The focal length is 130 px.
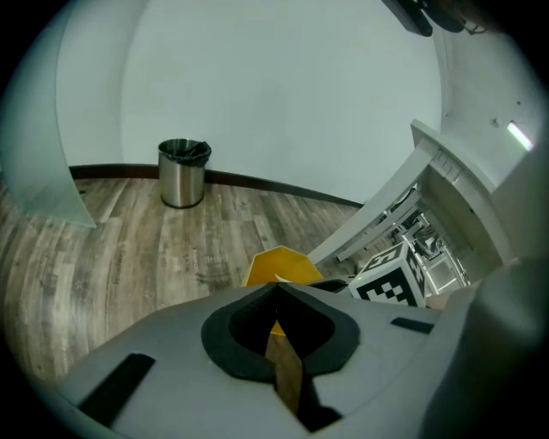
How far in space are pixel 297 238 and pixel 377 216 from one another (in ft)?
1.93

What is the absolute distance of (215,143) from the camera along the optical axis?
664 millimetres

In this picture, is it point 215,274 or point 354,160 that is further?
point 354,160

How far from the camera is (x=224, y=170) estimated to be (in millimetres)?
824

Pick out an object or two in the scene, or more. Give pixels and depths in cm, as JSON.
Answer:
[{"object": "steel trash can", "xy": [184, 173], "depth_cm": 49.0}]

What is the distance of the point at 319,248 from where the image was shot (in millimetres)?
469

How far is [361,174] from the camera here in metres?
1.40

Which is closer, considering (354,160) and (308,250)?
(308,250)

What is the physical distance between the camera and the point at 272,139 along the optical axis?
776mm

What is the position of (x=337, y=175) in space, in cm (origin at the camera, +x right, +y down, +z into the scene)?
(67.7, -47.6, 126.9)

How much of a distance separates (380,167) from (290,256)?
77.21 inches

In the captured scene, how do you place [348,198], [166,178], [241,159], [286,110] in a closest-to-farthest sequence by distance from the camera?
[166,178]
[286,110]
[241,159]
[348,198]

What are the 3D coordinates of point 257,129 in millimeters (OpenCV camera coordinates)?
(-102, -546, 691)

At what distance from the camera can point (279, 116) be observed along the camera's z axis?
2.190 ft

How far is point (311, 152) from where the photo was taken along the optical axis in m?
0.95

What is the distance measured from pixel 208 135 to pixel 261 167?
1.363ft

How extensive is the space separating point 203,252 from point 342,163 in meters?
1.37

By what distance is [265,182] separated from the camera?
3.341 ft
